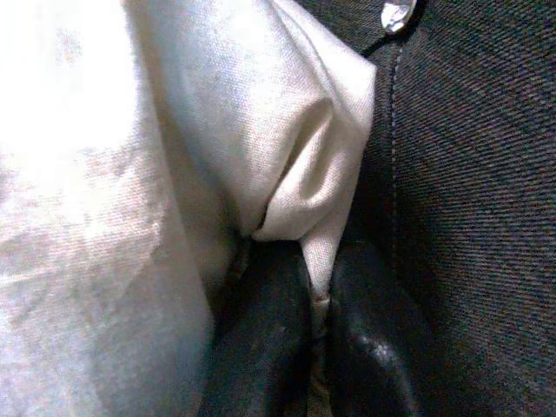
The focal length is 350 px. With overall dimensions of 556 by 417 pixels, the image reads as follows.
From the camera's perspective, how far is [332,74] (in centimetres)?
7.2

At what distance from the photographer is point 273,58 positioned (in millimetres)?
64

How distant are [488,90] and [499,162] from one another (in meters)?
0.02

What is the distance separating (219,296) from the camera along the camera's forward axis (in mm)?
74

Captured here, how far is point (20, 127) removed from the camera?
5.5cm

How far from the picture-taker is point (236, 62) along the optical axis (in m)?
0.06

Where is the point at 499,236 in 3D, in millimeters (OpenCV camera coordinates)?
(50, 7, 79)

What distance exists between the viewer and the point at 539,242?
72mm

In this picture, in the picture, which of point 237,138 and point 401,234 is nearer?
point 237,138

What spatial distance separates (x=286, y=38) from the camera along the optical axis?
0.215ft

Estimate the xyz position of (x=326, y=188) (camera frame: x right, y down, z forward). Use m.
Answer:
(0.009, -0.003, 0.067)

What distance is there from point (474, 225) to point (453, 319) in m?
0.03

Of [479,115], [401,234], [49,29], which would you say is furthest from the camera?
[401,234]

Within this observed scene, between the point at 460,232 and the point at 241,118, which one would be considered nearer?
the point at 241,118

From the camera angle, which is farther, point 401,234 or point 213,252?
point 401,234

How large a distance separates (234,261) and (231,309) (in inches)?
0.50

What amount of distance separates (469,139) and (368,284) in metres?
0.04

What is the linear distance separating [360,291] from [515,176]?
42 millimetres

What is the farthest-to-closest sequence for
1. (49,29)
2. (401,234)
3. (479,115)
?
(401,234), (479,115), (49,29)

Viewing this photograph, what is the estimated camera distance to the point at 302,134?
0.07m

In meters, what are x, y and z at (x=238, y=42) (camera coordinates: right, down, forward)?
(-0.007, -0.030, 0.064)

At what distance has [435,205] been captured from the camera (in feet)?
0.30

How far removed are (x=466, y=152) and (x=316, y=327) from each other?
0.05 m
